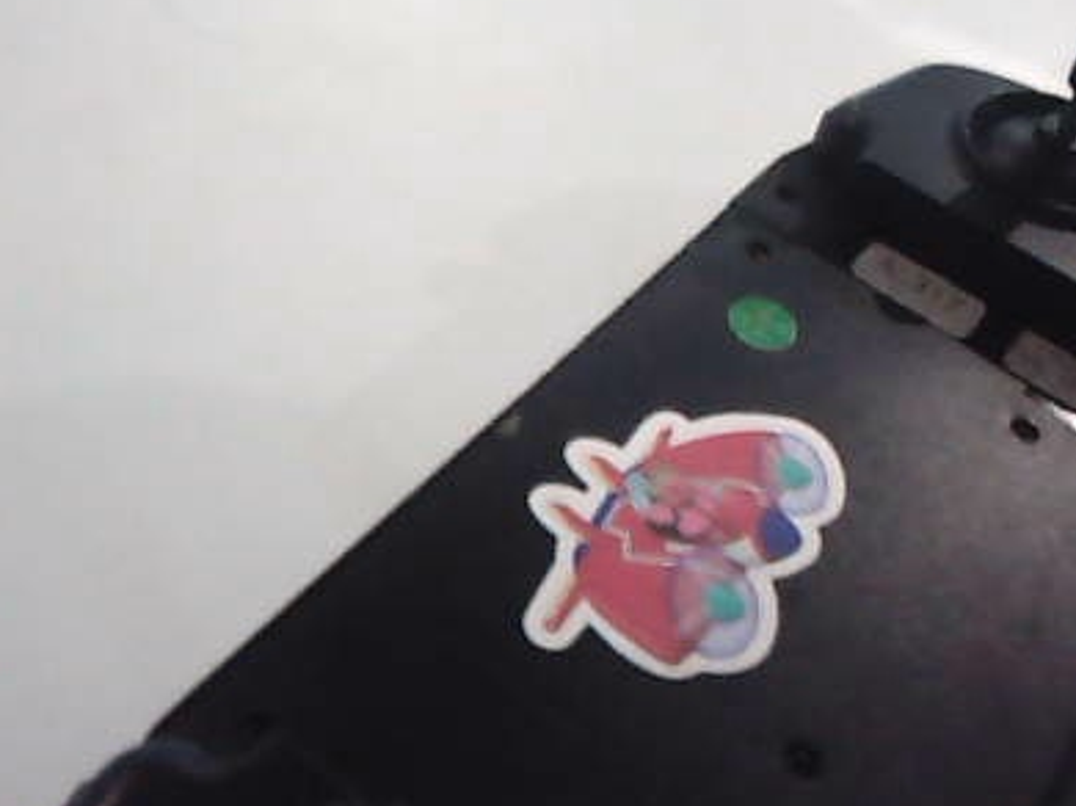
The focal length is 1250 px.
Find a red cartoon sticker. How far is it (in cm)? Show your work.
Position in the image: (699, 512)
Edge pixels: (556, 539), (818, 551)
Size in the image = sqrt((818 - 556)^2 + (551 - 539)^2) = 262 px
Real size ≈ 3.5 cm
Depth = focal length * real size / size in the image = 1250 * 3.5 / 262 = 16.7 cm
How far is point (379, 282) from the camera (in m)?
0.208
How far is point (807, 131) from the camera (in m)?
0.255
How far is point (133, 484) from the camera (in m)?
0.177
